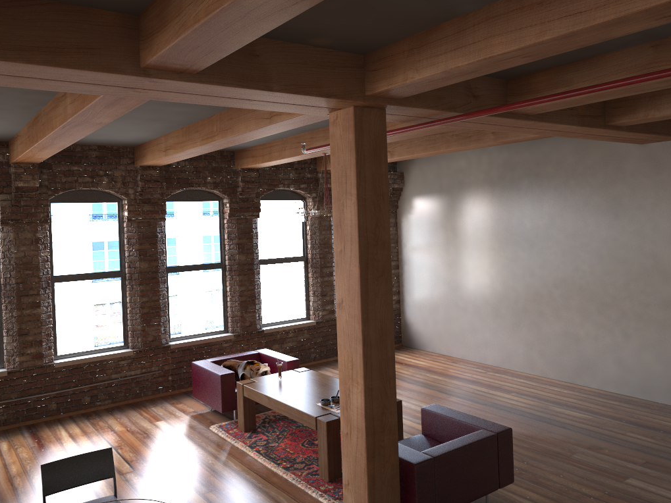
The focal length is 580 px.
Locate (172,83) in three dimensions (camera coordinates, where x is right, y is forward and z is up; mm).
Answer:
(-877, 3105, 903)

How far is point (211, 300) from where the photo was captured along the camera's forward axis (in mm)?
8637

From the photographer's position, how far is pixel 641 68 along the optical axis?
148 inches

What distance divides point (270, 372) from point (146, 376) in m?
1.75

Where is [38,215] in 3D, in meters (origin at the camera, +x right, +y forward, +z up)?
(-3.60, 7.06, 0.44)

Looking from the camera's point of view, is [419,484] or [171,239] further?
[171,239]

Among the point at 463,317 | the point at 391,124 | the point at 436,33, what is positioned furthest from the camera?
the point at 463,317

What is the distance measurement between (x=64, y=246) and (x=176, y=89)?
16.4 ft

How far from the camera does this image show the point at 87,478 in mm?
3511

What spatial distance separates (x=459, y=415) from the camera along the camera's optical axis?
5.08 metres

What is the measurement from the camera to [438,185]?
9654 millimetres

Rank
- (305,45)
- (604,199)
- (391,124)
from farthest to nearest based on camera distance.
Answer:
(604,199) > (391,124) > (305,45)

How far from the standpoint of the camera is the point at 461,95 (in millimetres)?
4325

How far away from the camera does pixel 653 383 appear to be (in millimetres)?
7059

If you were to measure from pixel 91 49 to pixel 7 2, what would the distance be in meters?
0.38

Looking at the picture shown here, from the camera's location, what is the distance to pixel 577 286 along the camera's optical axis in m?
7.76

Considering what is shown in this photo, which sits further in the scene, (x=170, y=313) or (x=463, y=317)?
(x=463, y=317)

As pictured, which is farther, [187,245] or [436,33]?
[187,245]

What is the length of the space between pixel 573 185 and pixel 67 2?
6.68 metres

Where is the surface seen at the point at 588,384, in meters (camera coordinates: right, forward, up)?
(3.32, 7.75, -1.75)

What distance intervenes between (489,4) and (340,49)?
102cm

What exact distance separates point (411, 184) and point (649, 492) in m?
6.31

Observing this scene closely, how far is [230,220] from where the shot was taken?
8.65 metres
